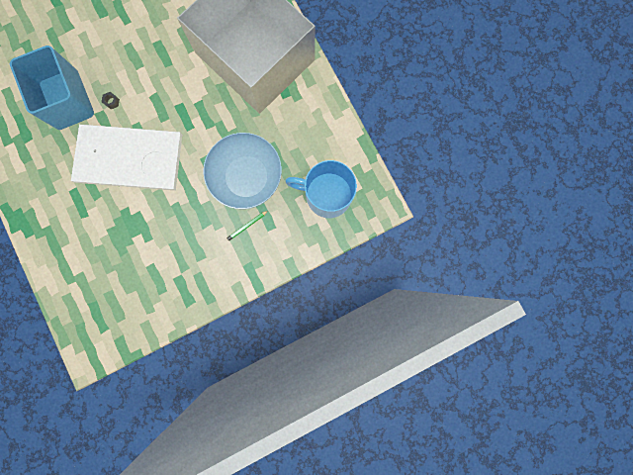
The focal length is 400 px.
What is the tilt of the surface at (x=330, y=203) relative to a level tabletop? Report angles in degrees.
0 deg

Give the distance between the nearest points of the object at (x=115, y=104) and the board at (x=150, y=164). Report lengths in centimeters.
3.8 cm

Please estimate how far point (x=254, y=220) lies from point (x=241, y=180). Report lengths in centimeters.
7.8 cm

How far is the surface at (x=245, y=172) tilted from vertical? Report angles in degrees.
90 deg

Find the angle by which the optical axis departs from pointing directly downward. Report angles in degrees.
6 deg

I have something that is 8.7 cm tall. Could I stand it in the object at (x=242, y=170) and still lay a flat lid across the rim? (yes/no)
no

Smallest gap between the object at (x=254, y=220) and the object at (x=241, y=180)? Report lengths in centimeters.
2.2 cm

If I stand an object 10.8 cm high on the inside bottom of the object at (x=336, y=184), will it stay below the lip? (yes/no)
no

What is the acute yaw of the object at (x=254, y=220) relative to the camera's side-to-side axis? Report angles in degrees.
36 deg

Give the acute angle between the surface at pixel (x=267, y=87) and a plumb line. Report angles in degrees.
0 deg

